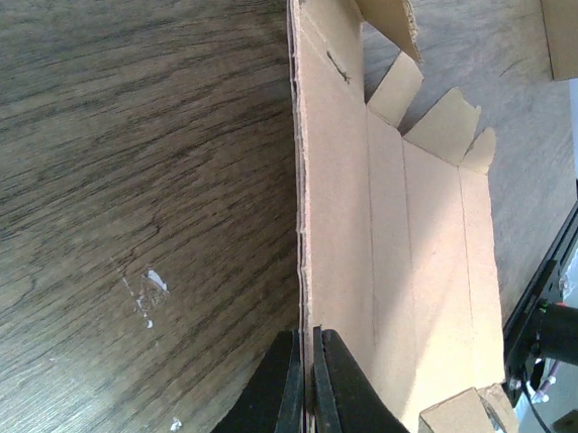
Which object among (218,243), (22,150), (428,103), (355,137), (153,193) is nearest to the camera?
(22,150)

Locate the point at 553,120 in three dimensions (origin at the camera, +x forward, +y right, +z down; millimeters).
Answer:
(491, 341, -124)

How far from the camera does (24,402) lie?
0.14 m

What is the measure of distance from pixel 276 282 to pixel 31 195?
113 mm

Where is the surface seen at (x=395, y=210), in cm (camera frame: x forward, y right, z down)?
(26.2, 7.1, -0.4)

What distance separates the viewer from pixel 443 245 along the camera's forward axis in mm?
309

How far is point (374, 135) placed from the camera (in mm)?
245

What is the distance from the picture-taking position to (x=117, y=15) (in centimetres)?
14.5

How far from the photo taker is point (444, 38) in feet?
0.98

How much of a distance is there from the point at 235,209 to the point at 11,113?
3.56 inches

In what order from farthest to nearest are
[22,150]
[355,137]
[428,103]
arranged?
[428,103]
[355,137]
[22,150]

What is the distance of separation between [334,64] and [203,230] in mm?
117

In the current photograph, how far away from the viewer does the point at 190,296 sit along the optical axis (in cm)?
17.2

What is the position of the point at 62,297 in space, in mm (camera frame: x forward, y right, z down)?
(140, -79, 28)

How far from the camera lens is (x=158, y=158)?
15.9 cm

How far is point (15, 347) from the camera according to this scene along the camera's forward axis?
13.2 centimetres

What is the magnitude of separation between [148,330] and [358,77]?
0.578 feet

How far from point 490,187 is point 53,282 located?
36.6 cm

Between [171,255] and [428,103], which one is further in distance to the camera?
[428,103]

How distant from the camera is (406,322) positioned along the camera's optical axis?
26.5 cm

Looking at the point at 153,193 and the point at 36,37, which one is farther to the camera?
the point at 153,193

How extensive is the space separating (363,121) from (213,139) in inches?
4.03

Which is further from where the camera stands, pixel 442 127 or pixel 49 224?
pixel 442 127
